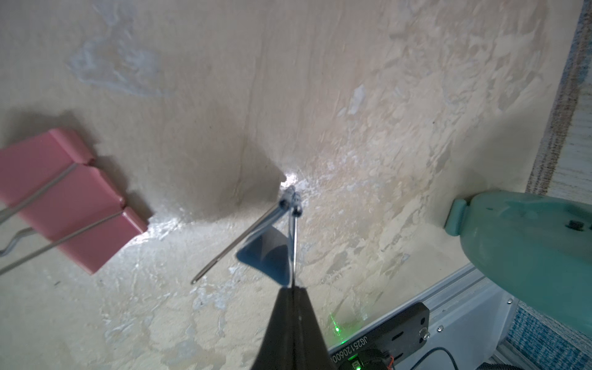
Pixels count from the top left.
> Distance of the surface at <266, 190> from the lens? Report lengths in centimeters. Round it. Reply in plain English.
12 cm from the camera.
> What's the distance from my viewpoint to the surface at <302, 217>? Report lengths in centimeters. Round it. Reply in plain English.
Estimated at 14 cm.
> Depth to the surface at <86, 151>, please. Report lengths in centimeters. Round it. Reply in plain English.
It's roughly 9 cm from the lens.
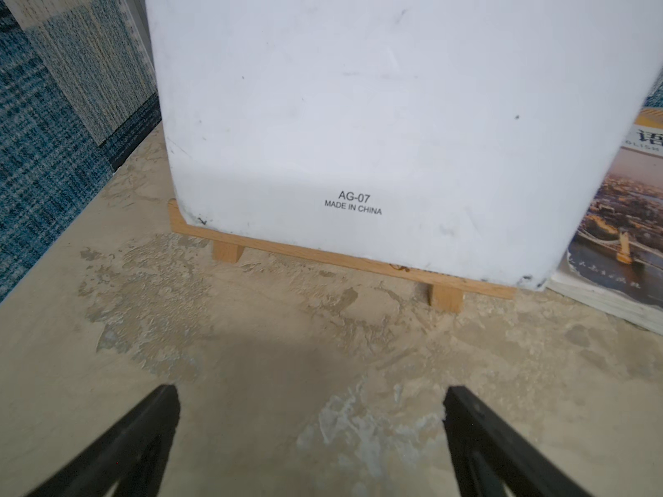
> Distance of the white panel at <381, 107> from the lens? Report lengths in centimeters. Round it. Reply in plain English.
10 cm from the camera.
> What's the distance from my viewpoint to the surface at <526, 177>? Report lengths in centimeters. Round it. Reply in plain English.
Estimated at 11 cm.
> Depth to the surface at <398, 468>, please. Report lengths in centimeters. Round it. Reply in plain English.
It's roughly 14 cm from the lens.
